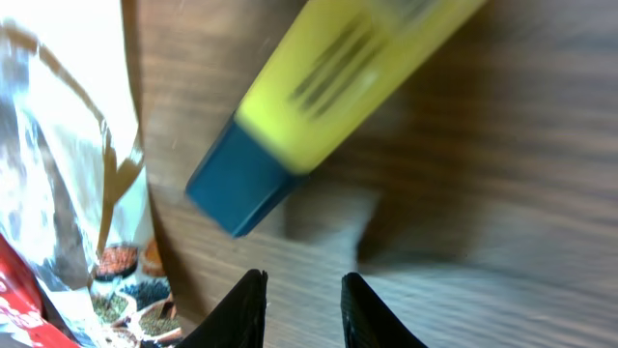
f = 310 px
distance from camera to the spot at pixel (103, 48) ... 0.089 meters
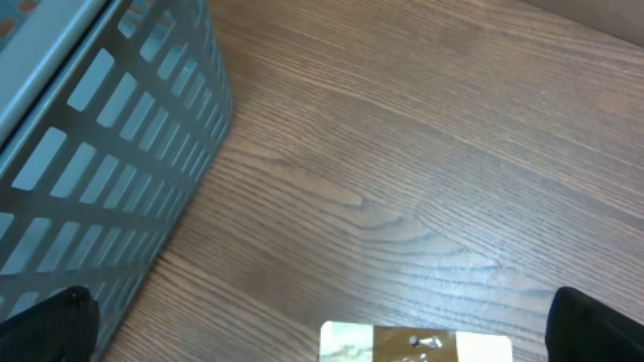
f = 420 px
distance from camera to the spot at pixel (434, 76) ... 0.412 meters
